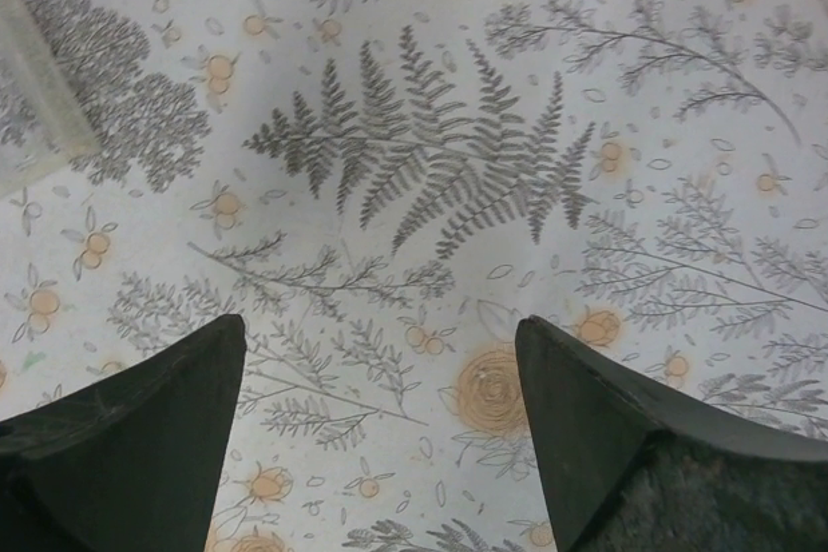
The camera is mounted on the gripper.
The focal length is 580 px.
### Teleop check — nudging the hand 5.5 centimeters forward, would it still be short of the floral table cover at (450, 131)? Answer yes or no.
yes

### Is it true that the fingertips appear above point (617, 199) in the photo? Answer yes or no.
no

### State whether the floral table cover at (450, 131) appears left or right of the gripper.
right

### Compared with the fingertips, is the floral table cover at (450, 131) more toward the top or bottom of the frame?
top

